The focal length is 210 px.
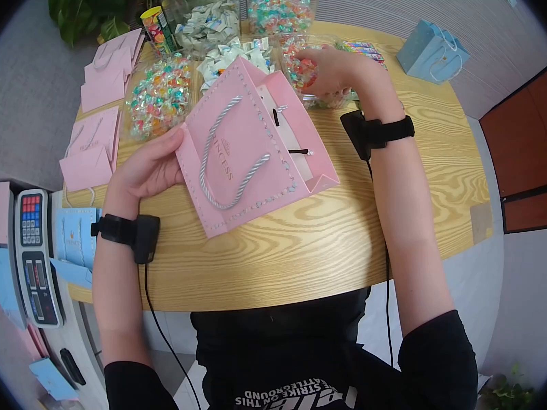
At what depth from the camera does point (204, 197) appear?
231 millimetres

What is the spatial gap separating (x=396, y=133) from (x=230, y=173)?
0.621 ft

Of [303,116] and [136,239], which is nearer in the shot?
[303,116]

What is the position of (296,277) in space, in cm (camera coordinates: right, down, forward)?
(3.2, 10.2, 28.5)

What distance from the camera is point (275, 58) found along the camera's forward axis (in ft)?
0.924

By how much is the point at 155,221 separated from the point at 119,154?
6.59 inches

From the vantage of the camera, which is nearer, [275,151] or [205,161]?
[275,151]

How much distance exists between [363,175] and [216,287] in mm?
281

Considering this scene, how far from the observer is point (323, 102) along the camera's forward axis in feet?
1.012

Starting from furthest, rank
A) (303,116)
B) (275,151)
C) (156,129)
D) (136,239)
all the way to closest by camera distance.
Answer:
(156,129) > (136,239) > (303,116) > (275,151)

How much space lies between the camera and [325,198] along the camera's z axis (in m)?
0.305

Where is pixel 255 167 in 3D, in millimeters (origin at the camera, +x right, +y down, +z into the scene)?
(-14, -29, 159)

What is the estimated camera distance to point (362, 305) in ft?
1.363

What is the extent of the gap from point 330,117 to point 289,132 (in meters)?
0.146

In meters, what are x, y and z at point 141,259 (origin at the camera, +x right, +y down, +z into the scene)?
(-0.185, 0.076, 0.246)

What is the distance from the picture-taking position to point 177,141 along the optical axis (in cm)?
22.4

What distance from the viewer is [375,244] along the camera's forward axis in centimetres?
29.8

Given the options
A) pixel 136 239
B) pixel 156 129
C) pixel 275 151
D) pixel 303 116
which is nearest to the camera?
pixel 275 151

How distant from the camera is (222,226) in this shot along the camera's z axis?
0.224 m

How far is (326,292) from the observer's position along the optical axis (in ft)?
0.932

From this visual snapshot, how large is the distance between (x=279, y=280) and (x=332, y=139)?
23.2cm

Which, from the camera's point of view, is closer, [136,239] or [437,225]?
[136,239]

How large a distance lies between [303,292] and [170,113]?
1.073 ft
